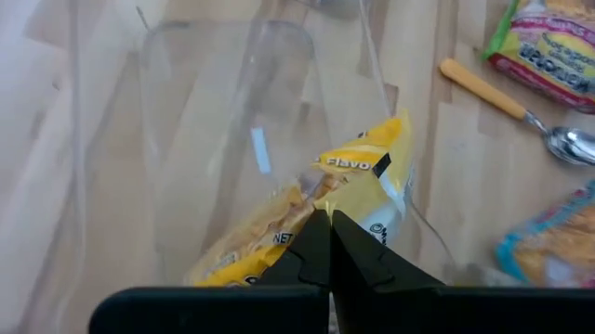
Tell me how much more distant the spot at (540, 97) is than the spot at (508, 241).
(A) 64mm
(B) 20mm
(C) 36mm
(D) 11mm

A

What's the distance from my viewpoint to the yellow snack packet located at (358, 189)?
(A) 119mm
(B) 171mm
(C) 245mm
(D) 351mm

A

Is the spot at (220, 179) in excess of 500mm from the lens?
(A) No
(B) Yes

A

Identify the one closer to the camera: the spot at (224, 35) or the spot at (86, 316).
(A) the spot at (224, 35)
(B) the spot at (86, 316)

B

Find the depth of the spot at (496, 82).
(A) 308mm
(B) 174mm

A

